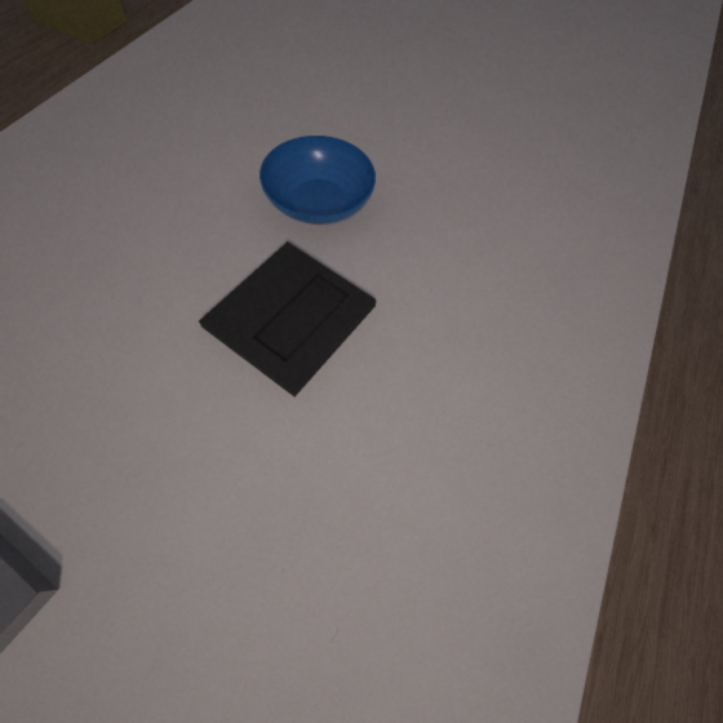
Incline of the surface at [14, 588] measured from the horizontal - 0 deg
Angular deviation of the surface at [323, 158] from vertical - 43 deg
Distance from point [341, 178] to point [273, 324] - 170 mm
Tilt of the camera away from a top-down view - 26 deg
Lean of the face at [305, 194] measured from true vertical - 90 deg
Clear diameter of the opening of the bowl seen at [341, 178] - 98 mm
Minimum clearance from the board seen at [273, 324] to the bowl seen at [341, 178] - 20 mm
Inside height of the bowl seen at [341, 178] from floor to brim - 28 mm
